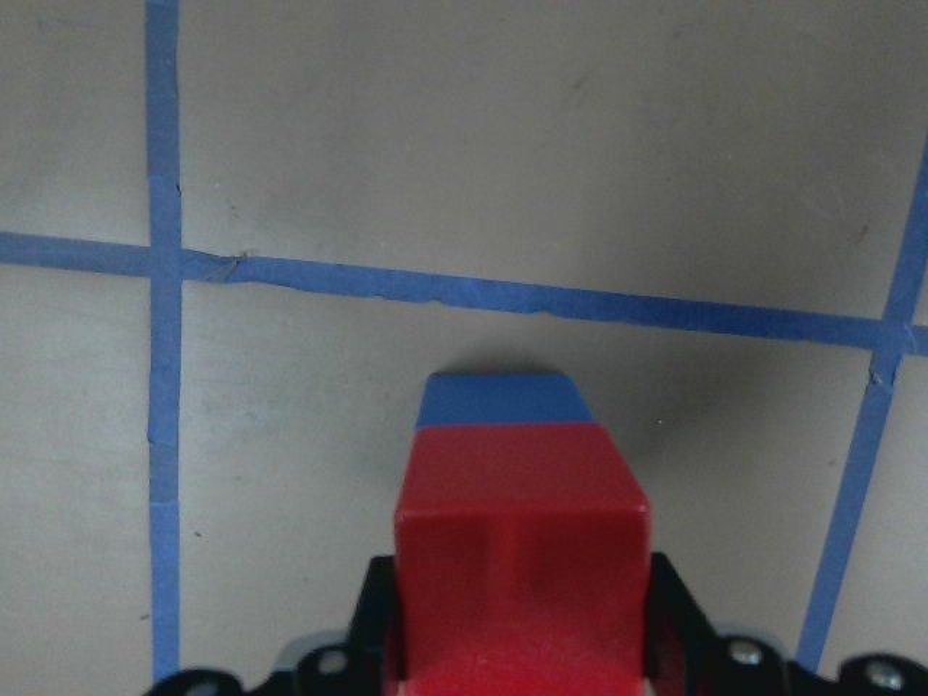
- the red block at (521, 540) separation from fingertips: 3.4 cm
